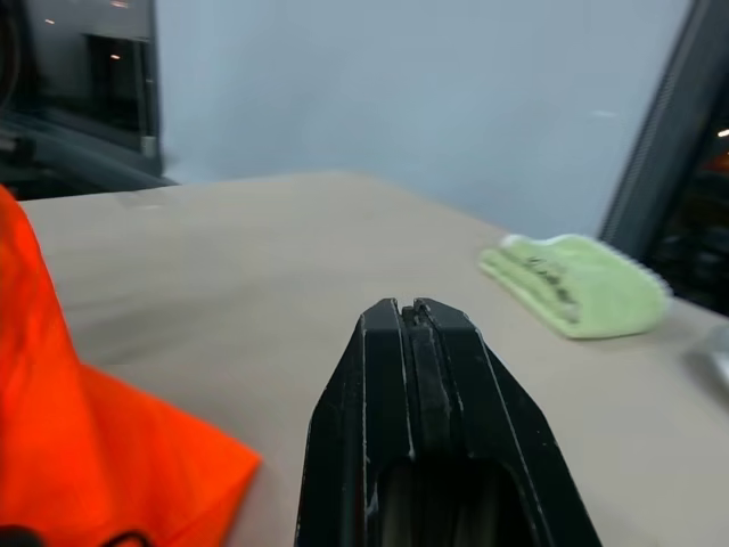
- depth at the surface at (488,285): 18.5 in
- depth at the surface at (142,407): 8.4 in
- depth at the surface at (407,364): 2.7 in
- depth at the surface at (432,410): 2.5 in
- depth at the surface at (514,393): 2.6 in
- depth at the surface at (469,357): 2.7 in
